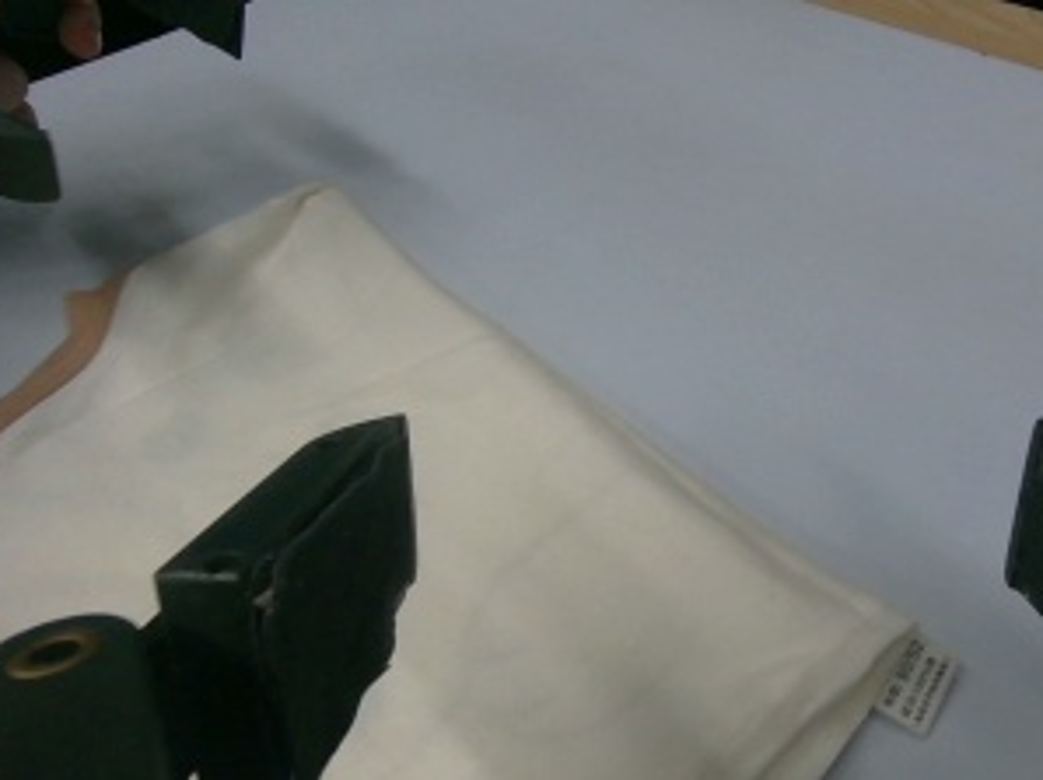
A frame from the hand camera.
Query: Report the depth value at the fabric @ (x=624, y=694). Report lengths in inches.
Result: Maybe 6.7 inches.
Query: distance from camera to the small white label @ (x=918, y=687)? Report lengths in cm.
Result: Depth: 16.5 centimeters.
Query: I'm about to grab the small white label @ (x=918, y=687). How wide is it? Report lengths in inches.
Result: It measures about 0.5 inches.
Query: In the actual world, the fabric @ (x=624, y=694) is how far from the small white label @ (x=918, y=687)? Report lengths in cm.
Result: 6.5 centimeters
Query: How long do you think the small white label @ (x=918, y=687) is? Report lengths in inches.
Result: 0.7 inches, roughly.
